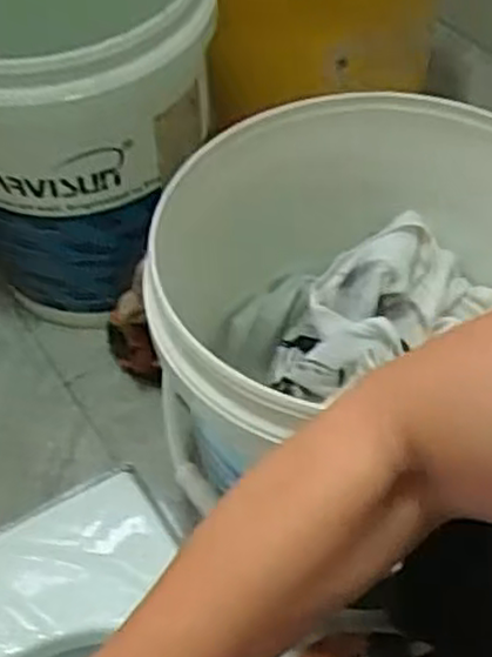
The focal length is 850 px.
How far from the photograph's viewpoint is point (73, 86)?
0.671 meters

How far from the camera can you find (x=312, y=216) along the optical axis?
0.707 meters

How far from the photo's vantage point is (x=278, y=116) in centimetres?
64.1

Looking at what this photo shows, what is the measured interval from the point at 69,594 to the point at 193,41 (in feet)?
1.627

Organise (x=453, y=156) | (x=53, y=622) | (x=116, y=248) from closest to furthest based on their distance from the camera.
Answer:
1. (x=453, y=156)
2. (x=53, y=622)
3. (x=116, y=248)

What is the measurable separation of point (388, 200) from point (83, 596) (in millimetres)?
438

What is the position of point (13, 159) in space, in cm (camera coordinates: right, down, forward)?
(-19.9, -14.5, 72.4)

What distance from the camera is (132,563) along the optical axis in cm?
77.3

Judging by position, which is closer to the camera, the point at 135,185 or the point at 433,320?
the point at 433,320

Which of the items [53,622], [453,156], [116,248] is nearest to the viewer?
[453,156]

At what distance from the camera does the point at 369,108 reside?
0.641 m

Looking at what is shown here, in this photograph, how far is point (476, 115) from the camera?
62.8 cm

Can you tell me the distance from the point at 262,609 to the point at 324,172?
0.415 metres

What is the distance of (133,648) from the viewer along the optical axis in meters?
0.344

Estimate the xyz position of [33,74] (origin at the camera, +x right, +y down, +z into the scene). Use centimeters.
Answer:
(-16.4, -19.6, 65.5)

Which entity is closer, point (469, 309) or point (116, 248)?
point (469, 309)

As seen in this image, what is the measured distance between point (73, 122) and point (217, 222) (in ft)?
0.470

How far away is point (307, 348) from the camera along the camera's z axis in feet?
2.201

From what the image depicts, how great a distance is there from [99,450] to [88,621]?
166 millimetres

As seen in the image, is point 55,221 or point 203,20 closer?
point 203,20

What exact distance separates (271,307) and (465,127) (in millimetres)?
212

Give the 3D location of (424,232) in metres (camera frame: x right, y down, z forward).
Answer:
(0.136, -0.074, 0.664)

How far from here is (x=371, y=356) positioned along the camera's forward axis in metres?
0.606
